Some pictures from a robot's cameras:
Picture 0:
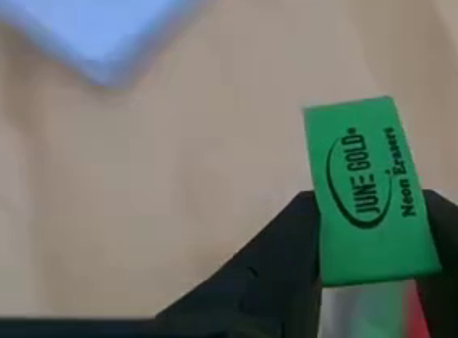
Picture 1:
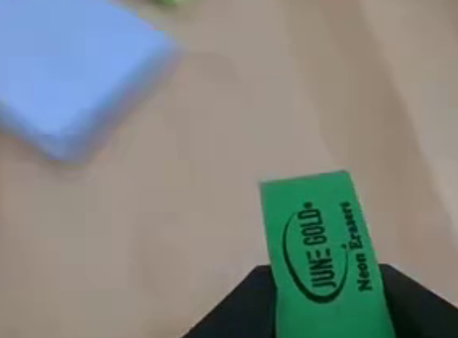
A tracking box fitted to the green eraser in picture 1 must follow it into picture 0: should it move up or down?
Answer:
up
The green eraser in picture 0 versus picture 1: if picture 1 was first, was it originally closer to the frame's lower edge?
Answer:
yes
